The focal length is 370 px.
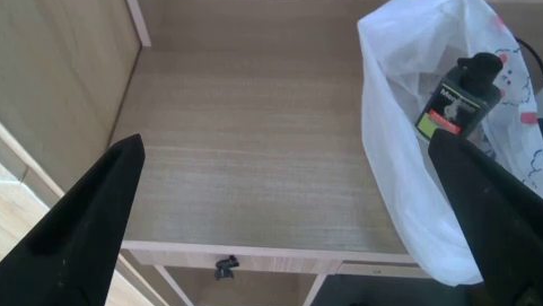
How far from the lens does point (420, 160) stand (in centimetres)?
36.6

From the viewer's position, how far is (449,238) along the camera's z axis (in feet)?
1.15

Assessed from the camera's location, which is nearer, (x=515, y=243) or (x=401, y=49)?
(x=515, y=243)

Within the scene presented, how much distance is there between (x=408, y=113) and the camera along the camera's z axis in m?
0.52

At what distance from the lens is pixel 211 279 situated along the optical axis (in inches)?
37.51

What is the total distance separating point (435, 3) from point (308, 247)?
34.3 cm

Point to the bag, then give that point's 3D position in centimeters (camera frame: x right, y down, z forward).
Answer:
[399, 176], at (12.7, 2.4, 37.9)

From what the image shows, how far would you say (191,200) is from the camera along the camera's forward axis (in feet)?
1.43

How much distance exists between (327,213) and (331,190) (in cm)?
3.2

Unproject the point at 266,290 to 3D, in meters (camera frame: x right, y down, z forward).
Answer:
(-0.013, 0.356, 0.952)

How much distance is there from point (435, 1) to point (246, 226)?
363mm

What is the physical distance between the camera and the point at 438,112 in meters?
0.46

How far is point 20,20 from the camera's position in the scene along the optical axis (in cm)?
30.0

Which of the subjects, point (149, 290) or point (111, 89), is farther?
point (149, 290)

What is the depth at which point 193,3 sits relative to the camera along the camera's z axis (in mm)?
647

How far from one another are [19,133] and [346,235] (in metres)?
0.34

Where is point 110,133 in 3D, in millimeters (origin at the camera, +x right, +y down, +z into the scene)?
(-215, -25, 483)

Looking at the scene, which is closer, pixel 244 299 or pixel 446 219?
pixel 446 219
